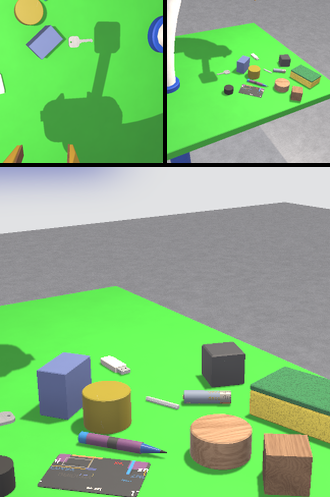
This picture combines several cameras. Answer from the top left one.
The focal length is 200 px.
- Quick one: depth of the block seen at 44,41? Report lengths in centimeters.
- The block seen at 44,41 sits about 35.4 cm away.
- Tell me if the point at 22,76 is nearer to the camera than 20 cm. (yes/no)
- No.
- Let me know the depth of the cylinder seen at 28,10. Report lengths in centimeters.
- It's about 34.6 cm away.
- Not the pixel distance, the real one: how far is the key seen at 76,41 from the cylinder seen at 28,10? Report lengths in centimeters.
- roughly 11.9 cm
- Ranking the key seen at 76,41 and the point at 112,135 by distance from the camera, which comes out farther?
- It's the point at 112,135.
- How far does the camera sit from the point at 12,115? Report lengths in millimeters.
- That's 416 mm.
